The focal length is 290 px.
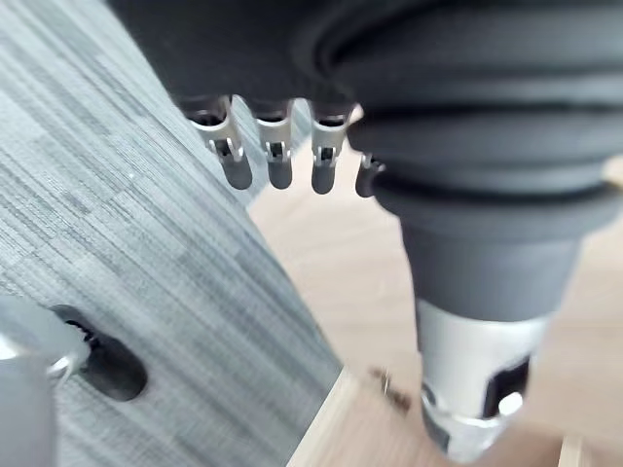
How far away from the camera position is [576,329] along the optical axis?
0.777ft

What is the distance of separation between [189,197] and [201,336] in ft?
0.878

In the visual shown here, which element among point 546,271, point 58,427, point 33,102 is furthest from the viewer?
point 33,102

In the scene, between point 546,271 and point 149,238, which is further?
point 149,238

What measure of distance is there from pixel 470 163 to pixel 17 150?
66.7 centimetres

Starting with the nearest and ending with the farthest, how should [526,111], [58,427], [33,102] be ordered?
[526,111] → [58,427] → [33,102]

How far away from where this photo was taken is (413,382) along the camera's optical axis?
477 millimetres

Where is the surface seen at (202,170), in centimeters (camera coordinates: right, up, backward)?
(-24.0, 14.6, -60.6)

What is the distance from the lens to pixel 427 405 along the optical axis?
8.4 centimetres

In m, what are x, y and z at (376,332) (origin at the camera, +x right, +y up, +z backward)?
(0.091, -0.145, -0.468)

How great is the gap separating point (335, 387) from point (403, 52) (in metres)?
0.693

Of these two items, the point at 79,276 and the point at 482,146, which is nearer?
the point at 482,146

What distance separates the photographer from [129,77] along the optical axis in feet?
1.899

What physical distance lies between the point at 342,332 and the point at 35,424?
425 millimetres

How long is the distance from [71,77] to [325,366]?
0.741 metres

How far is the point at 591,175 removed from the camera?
0.115 feet

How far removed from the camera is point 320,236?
1.398 ft

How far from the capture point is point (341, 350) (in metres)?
0.614

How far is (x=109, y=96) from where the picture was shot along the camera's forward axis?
0.551 meters

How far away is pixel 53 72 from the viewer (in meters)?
0.511

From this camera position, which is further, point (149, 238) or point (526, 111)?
point (149, 238)

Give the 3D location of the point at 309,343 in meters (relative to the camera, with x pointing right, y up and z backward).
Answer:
(-0.022, -0.222, -0.637)

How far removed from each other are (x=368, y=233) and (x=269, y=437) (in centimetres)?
45.9
